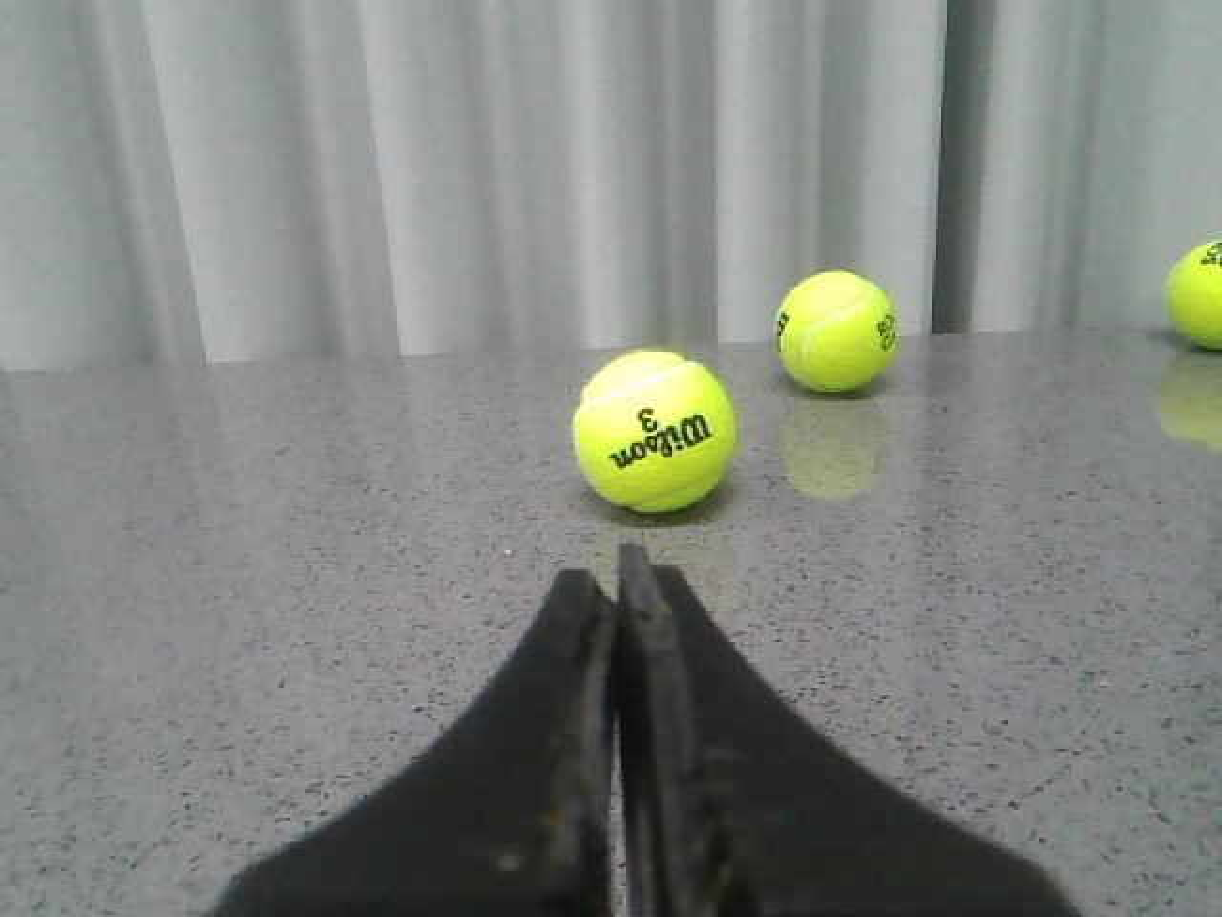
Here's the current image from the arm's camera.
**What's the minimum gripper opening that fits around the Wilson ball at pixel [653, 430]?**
It's about 6.6 centimetres across.

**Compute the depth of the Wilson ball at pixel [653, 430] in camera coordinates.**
Somewhere near 36.3 centimetres.

